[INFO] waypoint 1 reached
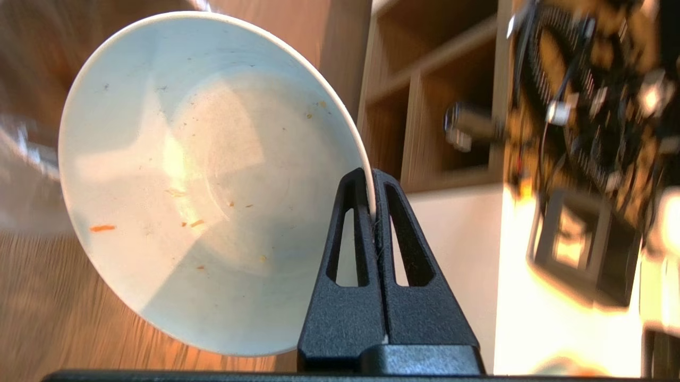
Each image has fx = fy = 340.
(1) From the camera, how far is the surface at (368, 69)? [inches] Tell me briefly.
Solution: About 26.2 in.
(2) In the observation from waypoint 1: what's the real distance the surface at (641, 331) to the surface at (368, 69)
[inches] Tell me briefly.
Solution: Just about 23.5 in.
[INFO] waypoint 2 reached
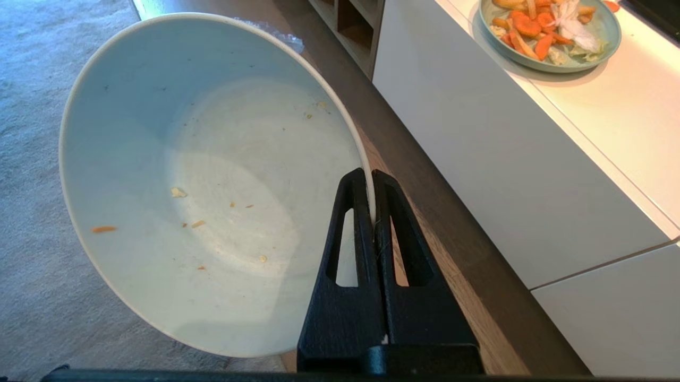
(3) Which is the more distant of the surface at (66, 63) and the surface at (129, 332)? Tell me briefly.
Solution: My answer is the surface at (66, 63).
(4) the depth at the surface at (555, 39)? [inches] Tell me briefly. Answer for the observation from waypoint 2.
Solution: 19.0 in.
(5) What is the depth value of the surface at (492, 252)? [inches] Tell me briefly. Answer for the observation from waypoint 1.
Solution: Maybe 13.4 in.
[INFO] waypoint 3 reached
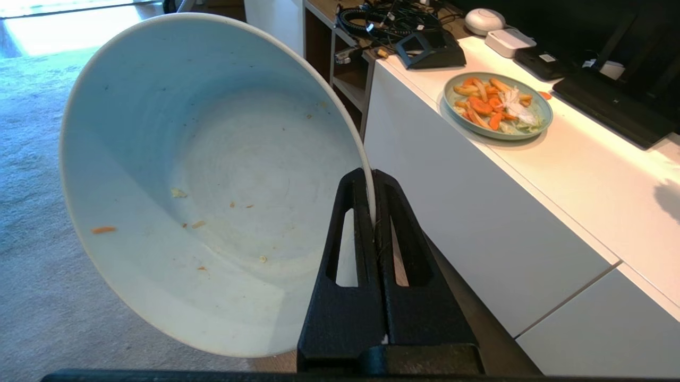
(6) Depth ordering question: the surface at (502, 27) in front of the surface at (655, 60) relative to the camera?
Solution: No
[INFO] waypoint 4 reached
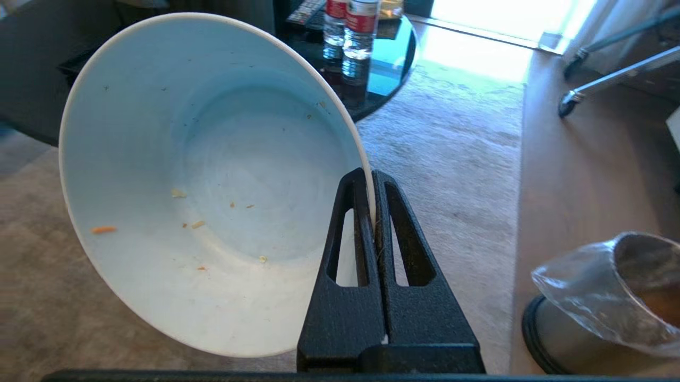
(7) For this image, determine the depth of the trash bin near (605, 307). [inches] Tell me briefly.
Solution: The depth is 22.4 in.
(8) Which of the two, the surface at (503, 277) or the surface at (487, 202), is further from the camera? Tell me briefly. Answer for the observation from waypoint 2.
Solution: The surface at (503, 277) lies farther out.
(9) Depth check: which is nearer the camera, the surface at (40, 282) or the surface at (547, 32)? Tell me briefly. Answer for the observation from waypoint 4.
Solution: Pretty sure it's the surface at (40, 282).
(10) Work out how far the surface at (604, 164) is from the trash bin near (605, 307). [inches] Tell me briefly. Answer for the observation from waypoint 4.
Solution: I'd say 36.1 in.
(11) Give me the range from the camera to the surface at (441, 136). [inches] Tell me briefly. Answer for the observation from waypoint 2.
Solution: Roughly 26.9 in.
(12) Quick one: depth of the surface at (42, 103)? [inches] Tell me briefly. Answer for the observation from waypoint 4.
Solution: It's roughly 22.3 in from the lens.
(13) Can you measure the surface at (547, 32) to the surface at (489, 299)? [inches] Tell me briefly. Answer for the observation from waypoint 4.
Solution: It's about 64.5 in.
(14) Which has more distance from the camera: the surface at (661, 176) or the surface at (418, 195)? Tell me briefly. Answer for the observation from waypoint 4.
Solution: The surface at (661, 176) lies farther out.
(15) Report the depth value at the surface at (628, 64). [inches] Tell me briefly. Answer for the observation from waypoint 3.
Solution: It's 27.1 in away.
